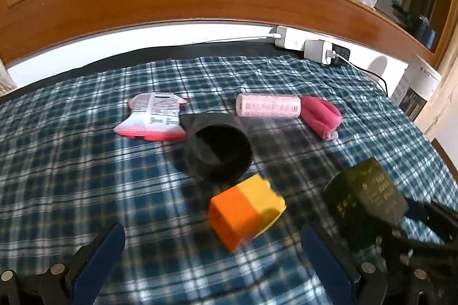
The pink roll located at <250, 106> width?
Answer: ~2.4 cm.
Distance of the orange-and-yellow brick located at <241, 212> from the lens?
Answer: ~12.5 cm.
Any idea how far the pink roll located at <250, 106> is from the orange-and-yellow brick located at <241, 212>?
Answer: ~12.5 cm.
